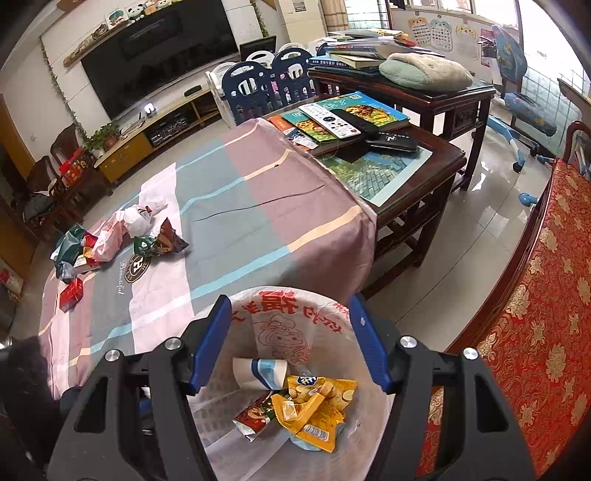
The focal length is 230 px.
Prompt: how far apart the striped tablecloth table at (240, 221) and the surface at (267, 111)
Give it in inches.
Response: 58.2 in

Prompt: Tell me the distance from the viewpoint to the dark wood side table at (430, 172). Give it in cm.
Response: 34.2 cm

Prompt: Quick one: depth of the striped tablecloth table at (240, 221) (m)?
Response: 0.358 m

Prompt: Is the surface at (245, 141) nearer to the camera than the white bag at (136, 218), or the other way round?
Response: the white bag at (136, 218)

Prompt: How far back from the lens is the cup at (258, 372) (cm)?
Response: 31.0 cm

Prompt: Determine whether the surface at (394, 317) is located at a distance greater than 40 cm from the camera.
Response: yep

